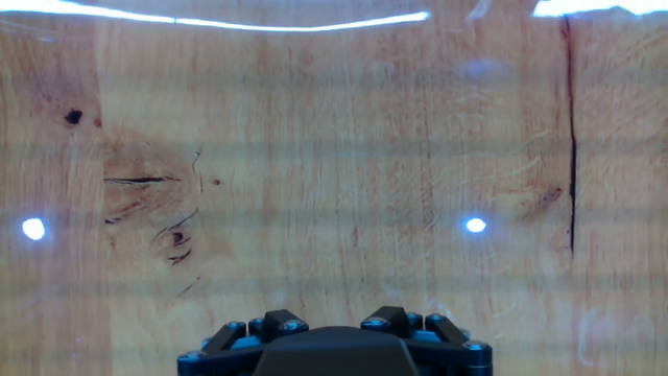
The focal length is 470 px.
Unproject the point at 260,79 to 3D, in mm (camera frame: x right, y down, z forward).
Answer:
(-45, -66, 271)

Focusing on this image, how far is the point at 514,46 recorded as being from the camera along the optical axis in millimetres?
271

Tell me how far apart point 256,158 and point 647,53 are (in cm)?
23.5

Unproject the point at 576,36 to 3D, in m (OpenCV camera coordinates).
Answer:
(0.137, -0.091, 0.271)

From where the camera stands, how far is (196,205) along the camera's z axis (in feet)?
0.905

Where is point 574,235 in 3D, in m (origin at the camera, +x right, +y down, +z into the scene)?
(0.140, 0.024, 0.280)

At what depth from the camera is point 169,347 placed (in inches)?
11.08

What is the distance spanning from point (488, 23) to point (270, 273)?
0.629ft

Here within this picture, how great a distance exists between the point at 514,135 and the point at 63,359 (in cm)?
29.7

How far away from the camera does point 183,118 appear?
0.892 feet

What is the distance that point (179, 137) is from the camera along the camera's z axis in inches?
10.74

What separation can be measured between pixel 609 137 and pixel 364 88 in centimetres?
14.5

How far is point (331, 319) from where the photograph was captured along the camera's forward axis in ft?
0.924

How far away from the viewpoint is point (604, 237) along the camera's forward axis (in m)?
0.280

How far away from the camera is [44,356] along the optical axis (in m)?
0.280

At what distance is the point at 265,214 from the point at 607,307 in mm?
212

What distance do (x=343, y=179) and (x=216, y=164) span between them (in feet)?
0.245

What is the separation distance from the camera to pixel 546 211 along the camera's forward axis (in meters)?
0.279
